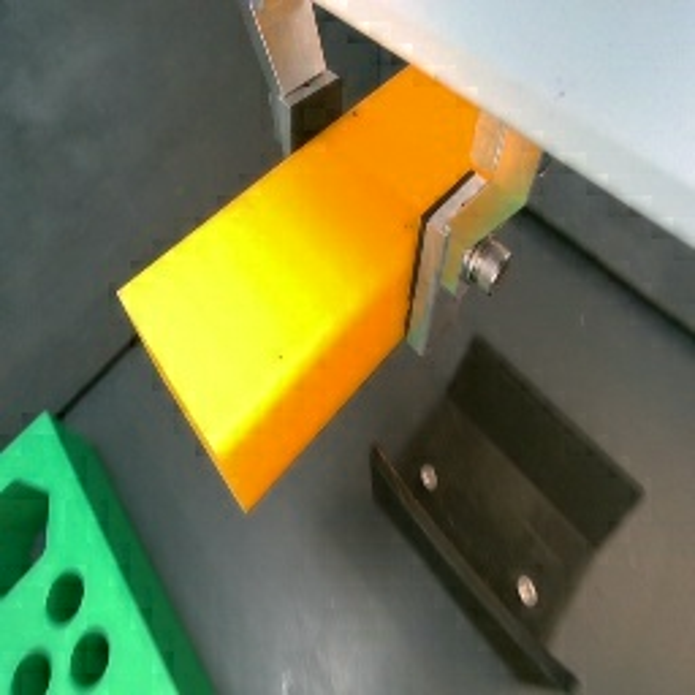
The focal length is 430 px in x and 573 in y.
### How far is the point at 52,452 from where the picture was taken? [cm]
27.2 cm

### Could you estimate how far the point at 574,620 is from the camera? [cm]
25.4 cm

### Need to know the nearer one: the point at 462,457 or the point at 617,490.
the point at 617,490

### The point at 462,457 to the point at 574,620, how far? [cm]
9.5 cm

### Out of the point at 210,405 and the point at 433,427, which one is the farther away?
the point at 433,427

